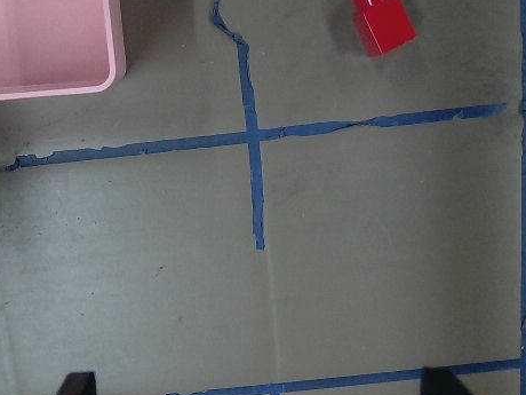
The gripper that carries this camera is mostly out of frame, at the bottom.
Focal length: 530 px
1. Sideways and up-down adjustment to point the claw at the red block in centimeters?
11.7 centimeters to the right and 16.4 centimeters up.
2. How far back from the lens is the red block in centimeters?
41.4 centimeters.
